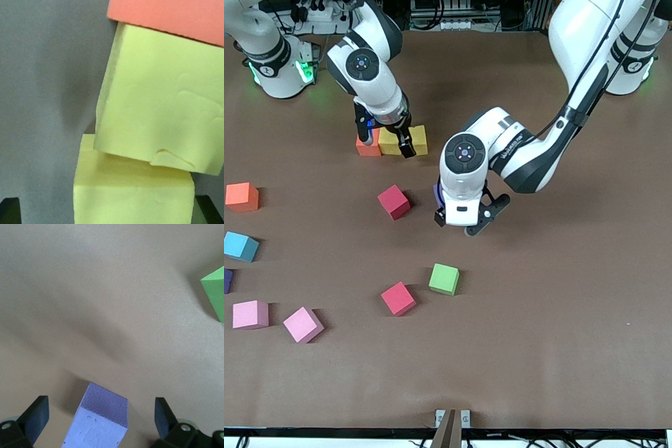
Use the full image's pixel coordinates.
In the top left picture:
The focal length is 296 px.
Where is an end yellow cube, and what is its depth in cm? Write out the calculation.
Position in the image: (134, 222)
Edges: (73, 204), (192, 205)
Apparent size = √((192 − 73)² + (205 − 204)²) = 119 px
True size ≈ 5.7 cm
Depth = focal length × true size ÷ apparent size = 296 × 5.7 ÷ 119 = 14.2 cm
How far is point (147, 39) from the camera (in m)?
0.122
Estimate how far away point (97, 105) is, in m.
0.185
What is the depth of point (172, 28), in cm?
12.3
